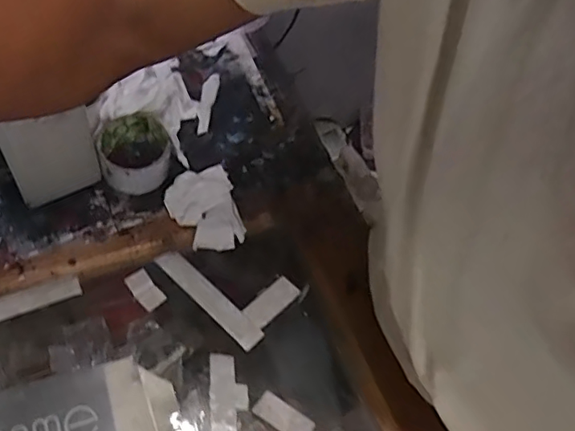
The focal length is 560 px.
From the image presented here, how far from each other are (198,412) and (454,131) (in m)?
0.360

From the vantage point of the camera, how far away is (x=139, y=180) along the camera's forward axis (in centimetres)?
63.7

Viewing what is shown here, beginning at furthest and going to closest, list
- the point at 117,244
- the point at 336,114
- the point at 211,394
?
the point at 336,114
the point at 117,244
the point at 211,394

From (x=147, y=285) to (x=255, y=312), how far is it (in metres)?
0.122

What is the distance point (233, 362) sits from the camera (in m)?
0.570

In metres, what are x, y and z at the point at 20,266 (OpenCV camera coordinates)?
(-0.298, 0.055, 0.582)

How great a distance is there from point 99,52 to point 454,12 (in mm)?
179

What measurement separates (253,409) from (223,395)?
0.107ft

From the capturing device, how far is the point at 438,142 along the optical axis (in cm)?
34.4

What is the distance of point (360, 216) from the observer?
2.274ft

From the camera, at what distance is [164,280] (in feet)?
1.986

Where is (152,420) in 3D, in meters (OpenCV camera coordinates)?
(-0.131, 0.200, 0.521)

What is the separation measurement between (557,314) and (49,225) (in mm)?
513

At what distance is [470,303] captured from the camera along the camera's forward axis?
36.7cm

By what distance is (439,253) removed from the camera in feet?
1.236

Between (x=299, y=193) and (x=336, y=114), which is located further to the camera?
(x=336, y=114)

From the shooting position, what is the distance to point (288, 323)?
60.4 cm

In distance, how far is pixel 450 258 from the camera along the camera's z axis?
0.370m

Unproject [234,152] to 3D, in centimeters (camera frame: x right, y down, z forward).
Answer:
(-7.0, -7.8, 70.8)

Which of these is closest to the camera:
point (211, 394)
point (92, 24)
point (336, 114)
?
point (92, 24)

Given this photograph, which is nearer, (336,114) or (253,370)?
(253,370)

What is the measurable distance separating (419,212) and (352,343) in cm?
25.5

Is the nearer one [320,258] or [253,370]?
[253,370]
